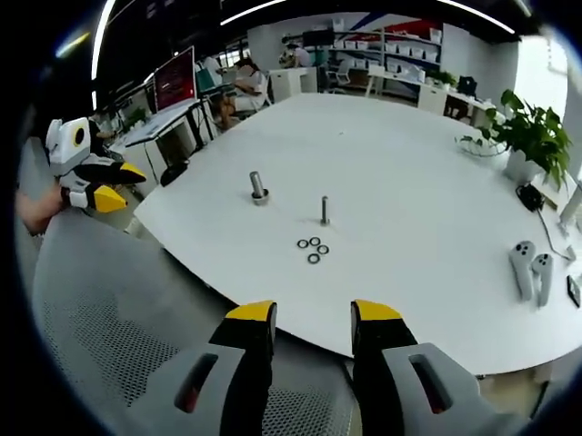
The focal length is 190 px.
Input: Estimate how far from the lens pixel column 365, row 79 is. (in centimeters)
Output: 396.5 centimeters
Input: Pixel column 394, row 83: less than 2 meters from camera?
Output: No
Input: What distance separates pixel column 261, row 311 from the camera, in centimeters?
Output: 8.9 centimeters
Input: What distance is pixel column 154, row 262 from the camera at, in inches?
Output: 12.3 inches
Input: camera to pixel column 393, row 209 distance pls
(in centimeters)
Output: 34.8 centimeters
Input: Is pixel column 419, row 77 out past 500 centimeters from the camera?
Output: No
